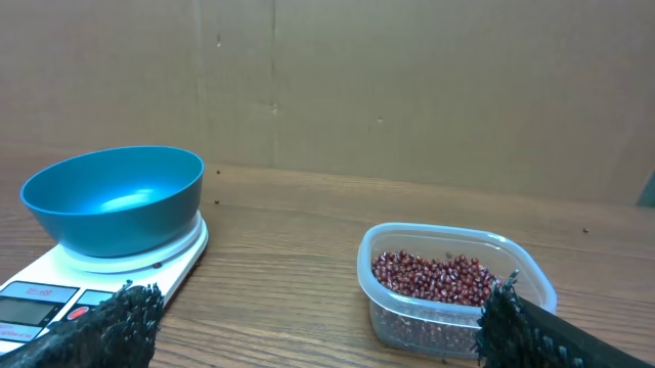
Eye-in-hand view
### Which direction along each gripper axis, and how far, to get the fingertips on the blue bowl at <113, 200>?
26.4 cm to the left, 11.9 cm down and 28.9 cm forward

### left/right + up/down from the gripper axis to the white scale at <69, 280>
24.8 cm to the left and 14.7 cm down

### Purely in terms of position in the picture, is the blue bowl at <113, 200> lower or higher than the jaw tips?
higher

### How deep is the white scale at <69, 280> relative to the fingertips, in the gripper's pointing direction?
17.6 cm

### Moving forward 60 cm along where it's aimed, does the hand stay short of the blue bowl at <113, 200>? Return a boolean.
false

